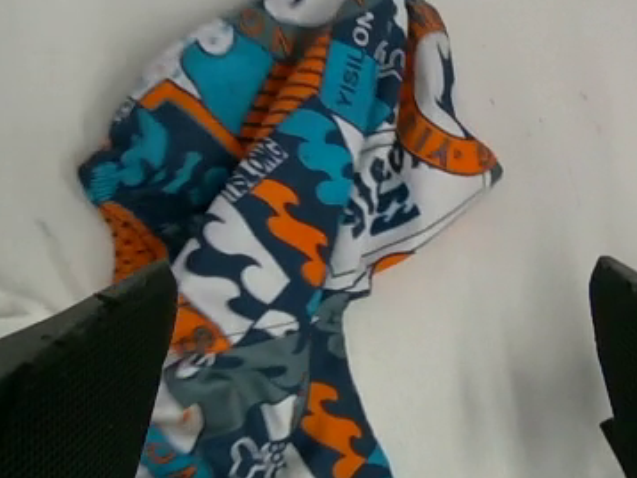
After a 10 cm push forward along its pointing axis, is the end effector still shy of the cloth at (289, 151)? Yes or no?
Yes

To grab the cloth, do I steer left or right?
Left

